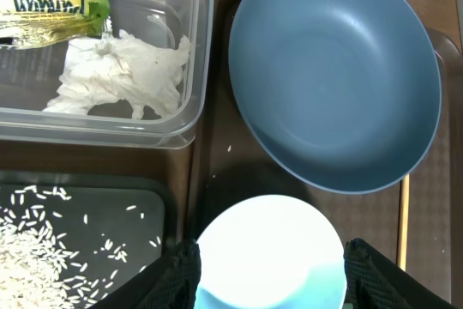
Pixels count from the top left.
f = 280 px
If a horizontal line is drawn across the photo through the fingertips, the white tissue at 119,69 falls above it.
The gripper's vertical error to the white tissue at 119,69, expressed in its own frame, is 1.7 inches up.
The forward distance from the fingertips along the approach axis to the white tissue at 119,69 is 4.6 inches.
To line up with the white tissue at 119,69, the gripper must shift left.
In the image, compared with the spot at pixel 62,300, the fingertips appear higher.
